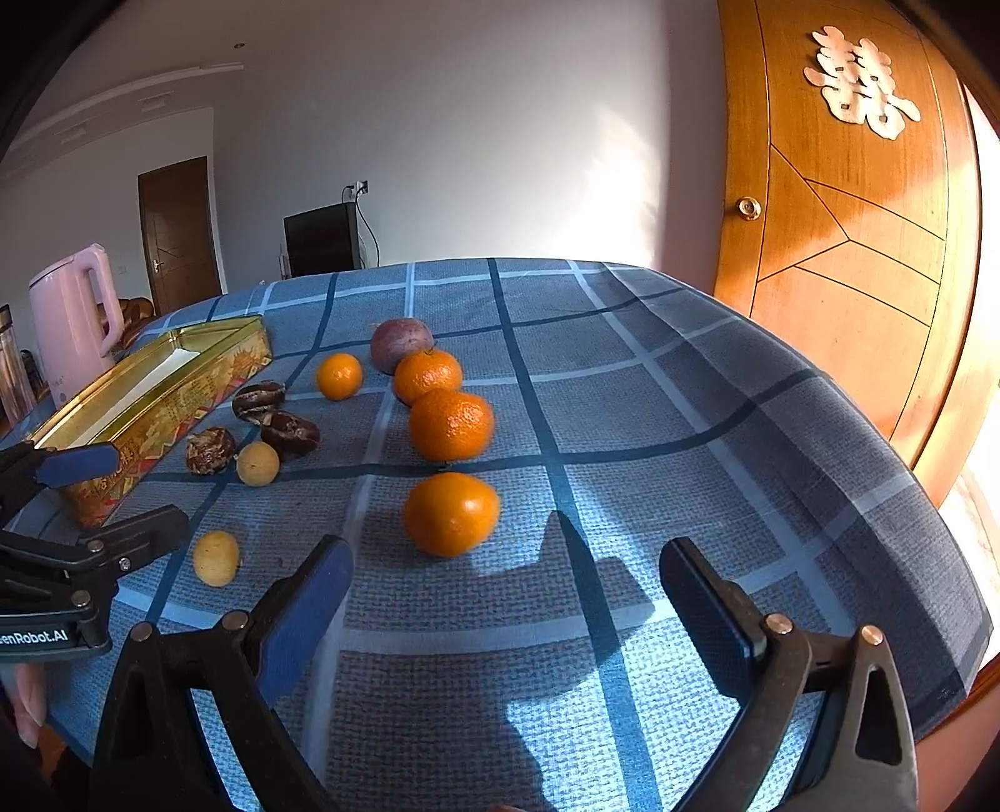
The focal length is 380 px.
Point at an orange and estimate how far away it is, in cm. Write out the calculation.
Pixel: (453, 511)
Opposite edges: (409, 535), (494, 489)
Span in pixels = √((494 − 409)² + (535 − 489)²) = 97 px
True span ≈ 4.1 cm
Distance = focal length × true span ÷ span in pixels = 380 × 4.1 ÷ 97 = 16.1 cm
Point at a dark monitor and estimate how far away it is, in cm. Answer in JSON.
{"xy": [320, 238], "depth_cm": 171.7}
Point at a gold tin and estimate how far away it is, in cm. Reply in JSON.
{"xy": [192, 368], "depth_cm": 24.4}
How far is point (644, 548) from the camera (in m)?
0.162
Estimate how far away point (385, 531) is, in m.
0.170
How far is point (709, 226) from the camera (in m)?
0.903
